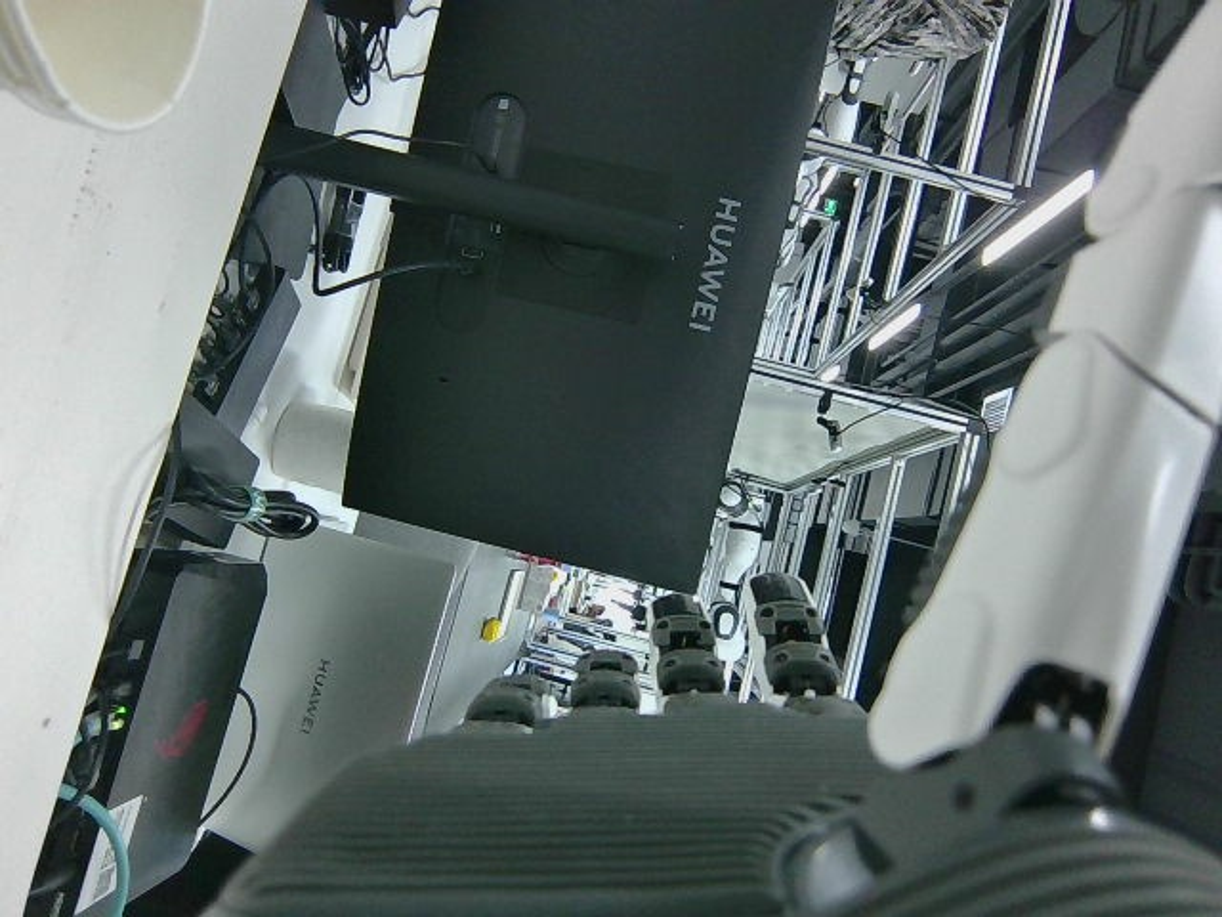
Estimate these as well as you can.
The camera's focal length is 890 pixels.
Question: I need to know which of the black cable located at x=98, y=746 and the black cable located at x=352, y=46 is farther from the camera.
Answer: black cable located at x=352, y=46

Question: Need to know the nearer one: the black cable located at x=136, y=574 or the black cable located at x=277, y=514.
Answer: black cable located at x=136, y=574

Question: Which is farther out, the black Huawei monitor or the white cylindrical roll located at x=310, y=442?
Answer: white cylindrical roll

